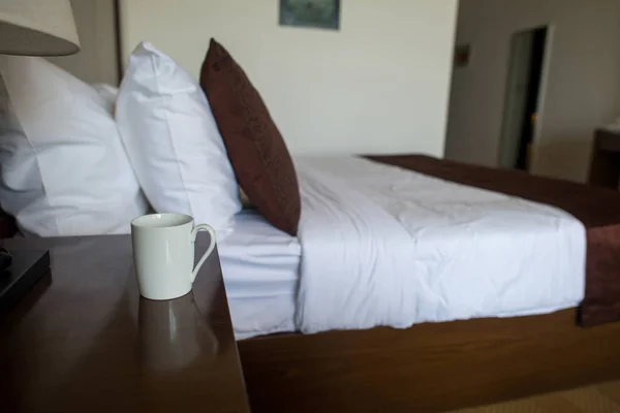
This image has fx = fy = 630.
Before I do anything, I need to know how wide the white ceramic mug seen at (166, 254) is.
[A] 3.6 centimeters
[B] 15.3 centimeters
[C] 9.4 centimeters
[D] 5.8 centimeters
[C]
Before I do anything, I need to know how wide the mug handle seen at (208, 249) is.
[A] 1.4 centimeters
[B] 3.0 centimeters
[B]
Find the distance between the white ceramic mug seen at (166, 254) and the camera.
[A] 80.9 centimeters
[B] 140.5 centimeters
[A]
What is the real-world size of the mug handle seen at (208, 249) at its longest?
[A] 4.2 centimeters
[B] 8.2 centimeters
[C] 31.2 centimeters
[D] 16.0 centimeters
[B]
How long is the brown pillow seen at (252, 140) physically?
[A] 21.7 centimeters
[B] 40.0 centimeters
[C] 11.8 centimeters
[D] 6.4 centimeters
[B]
